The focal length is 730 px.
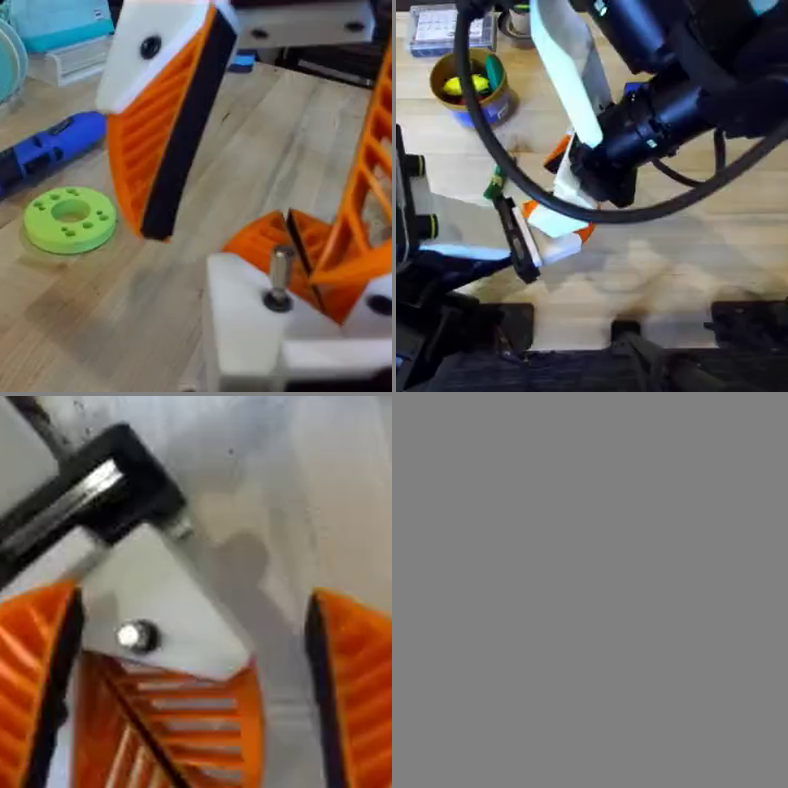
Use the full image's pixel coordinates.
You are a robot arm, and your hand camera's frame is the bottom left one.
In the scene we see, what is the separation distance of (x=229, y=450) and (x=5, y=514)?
0.213 m

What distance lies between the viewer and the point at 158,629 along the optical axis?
0.213 meters

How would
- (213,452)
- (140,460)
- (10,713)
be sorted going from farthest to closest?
(213,452)
(140,460)
(10,713)

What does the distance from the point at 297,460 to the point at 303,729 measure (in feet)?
0.461

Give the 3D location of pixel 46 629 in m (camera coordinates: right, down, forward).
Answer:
(-0.034, 0.009, 0.165)

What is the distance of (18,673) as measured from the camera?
0.150m

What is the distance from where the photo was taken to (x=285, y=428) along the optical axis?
39.0cm

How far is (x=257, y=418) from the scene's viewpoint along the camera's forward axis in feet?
1.294

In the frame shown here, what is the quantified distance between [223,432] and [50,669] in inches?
10.50

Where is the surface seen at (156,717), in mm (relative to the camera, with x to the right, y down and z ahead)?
(-12, 38, 221)

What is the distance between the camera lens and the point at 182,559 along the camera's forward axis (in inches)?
8.66

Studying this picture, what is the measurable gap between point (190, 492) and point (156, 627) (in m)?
0.198

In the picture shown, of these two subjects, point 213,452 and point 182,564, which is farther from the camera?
point 213,452

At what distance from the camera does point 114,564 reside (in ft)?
0.705

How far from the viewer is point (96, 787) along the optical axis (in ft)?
0.726

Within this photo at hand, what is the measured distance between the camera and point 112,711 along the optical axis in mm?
223

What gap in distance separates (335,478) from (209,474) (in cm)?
6.7

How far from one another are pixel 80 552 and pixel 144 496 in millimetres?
26

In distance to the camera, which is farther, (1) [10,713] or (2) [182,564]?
(2) [182,564]

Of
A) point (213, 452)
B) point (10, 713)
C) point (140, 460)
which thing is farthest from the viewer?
point (213, 452)

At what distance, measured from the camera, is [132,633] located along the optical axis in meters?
0.210

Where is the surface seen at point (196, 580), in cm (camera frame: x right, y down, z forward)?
(0.0, -0.4, 22.0)

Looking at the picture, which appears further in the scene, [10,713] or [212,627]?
[212,627]
